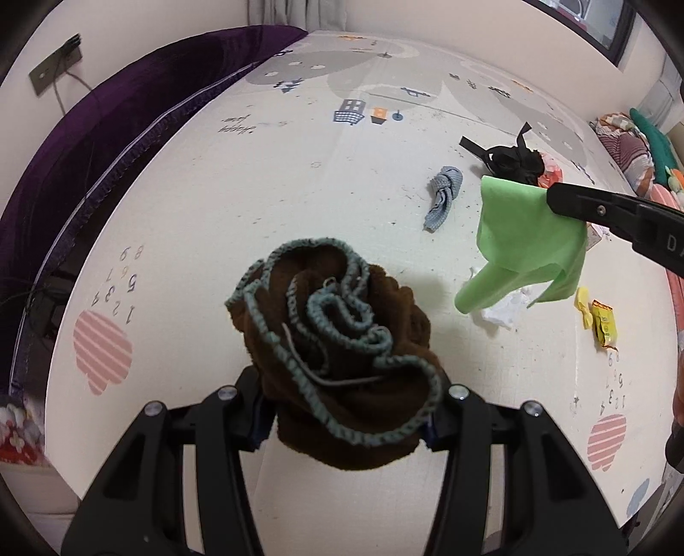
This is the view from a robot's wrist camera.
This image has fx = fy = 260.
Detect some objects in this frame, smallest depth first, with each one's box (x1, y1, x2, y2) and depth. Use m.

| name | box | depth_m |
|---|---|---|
| white crumpled tissue | [470, 267, 534, 330] | 0.270 |
| black strap bundle | [460, 122, 545, 186] | 0.320 |
| gray knotted cloth | [424, 166, 463, 232] | 0.322 |

